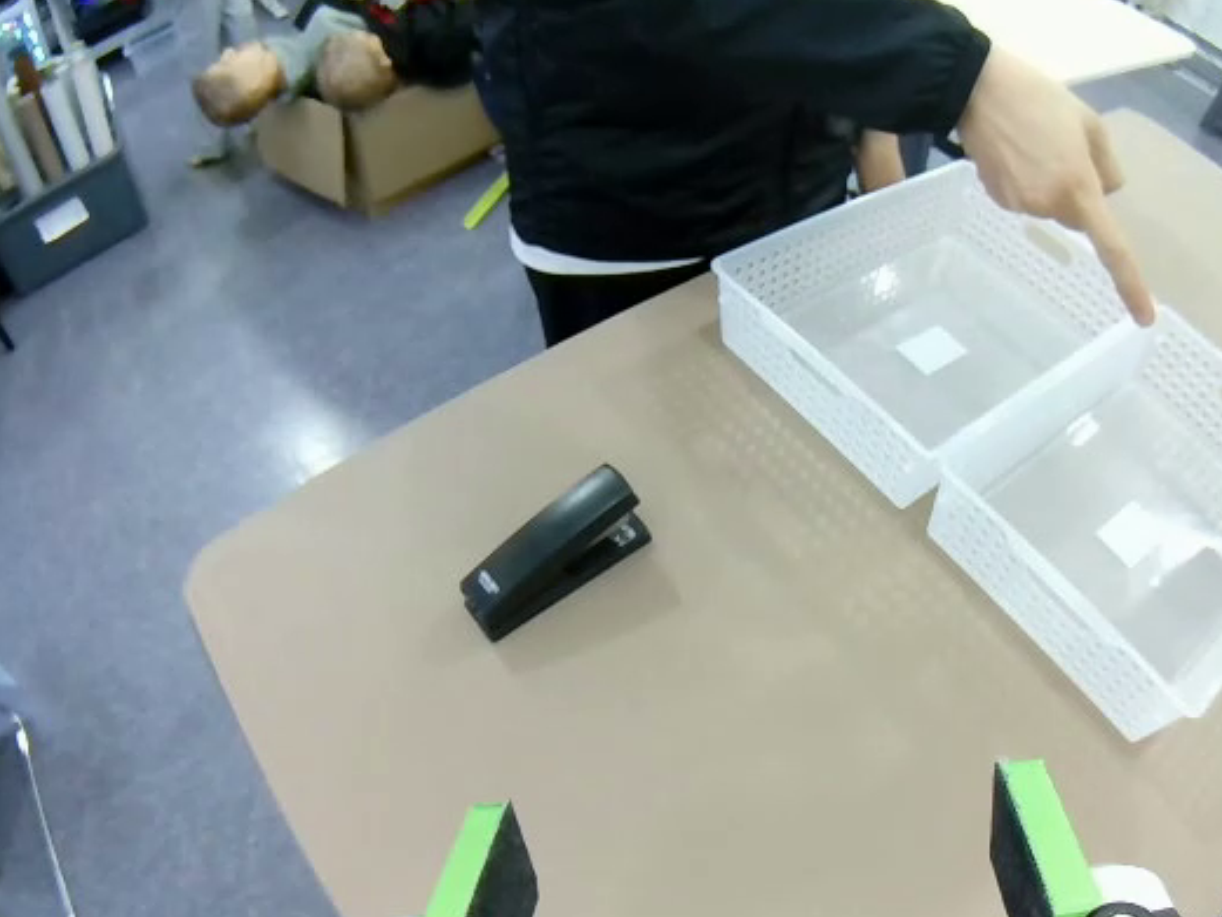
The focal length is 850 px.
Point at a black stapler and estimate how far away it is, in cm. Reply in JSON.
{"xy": [587, 531], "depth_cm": 47.8}
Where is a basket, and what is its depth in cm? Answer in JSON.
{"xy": [1141, 507], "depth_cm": 56.7}
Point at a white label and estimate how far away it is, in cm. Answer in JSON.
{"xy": [932, 350], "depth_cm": 63.6}
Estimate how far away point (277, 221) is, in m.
2.121
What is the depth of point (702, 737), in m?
0.470
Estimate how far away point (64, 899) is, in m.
1.135
